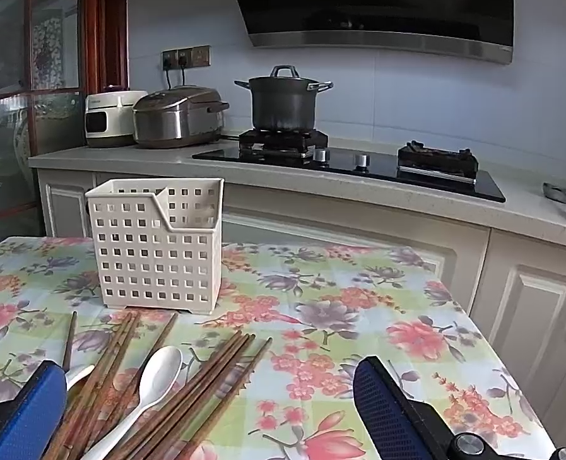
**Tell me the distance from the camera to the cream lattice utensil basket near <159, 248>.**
approx. 416mm

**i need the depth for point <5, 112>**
approx. 1257mm

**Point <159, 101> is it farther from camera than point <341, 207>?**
yes

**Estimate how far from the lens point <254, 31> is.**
approx. 1265mm

